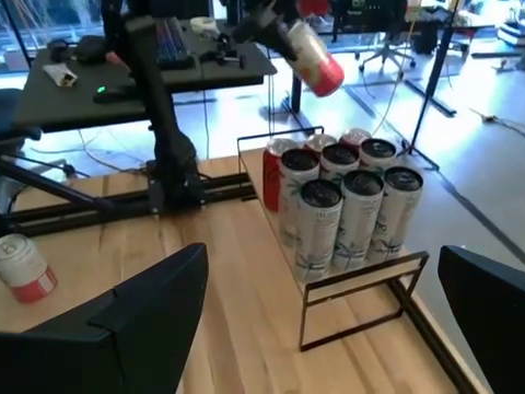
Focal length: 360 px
<question>How far do I shift left or right to line up with the silver can seen at (339, 157), in centimetres? Leave out the unit. Count right as positive.</question>
<answer>+4.7</answer>
<question>How far should you strafe to line up with the canned beverage seen at (403, 178), in centimetres? Leave out the unit. Count right as positive.</question>
<answer>+13.1</answer>
<question>How much approach distance remains between the fingertips and the canned beverage seen at (403, 178), in centimetres? Leave out the unit.</question>
<answer>36.9</answer>
<question>Guess how far the silver can seen at (339, 157) is from the lens. (in centimetres) Leave out the unit.</question>
<answer>51.8</answer>
